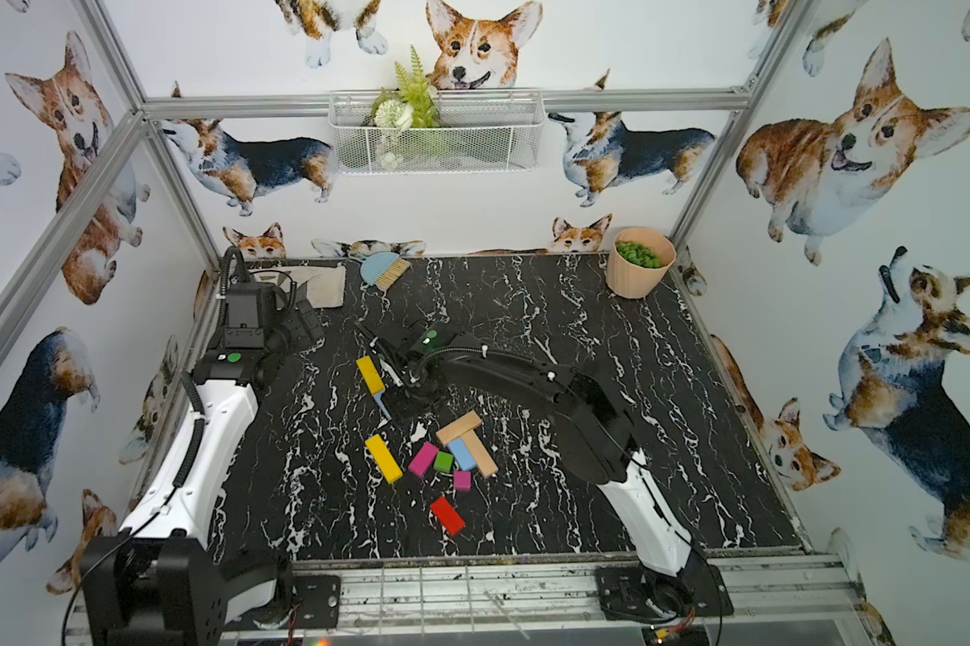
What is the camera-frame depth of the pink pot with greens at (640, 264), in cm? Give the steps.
Actual span ≈ 17.6 cm
Edge pixels: (631, 301), (649, 228)
Apparent span = √((649 − 631)² + (301 − 228)²) = 75 px
Focal length ≈ 480 px
Depth = focal length × actual span ÷ apparent span = 480 × 17.6 ÷ 75 = 112.6 cm
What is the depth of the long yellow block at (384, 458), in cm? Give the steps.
Actual span ≈ 9.1 cm
Edge pixels: (373, 436), (395, 480)
Apparent span = √((395 − 373)² + (480 − 436)²) = 49 px
Depth = focal length × actual span ÷ apparent span = 480 × 9.1 ÷ 49 = 89.1 cm
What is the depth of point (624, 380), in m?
1.011
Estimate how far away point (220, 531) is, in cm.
82.4
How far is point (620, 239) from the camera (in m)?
1.137
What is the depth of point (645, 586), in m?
0.748
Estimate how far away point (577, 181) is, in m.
1.124
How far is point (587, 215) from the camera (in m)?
1.206
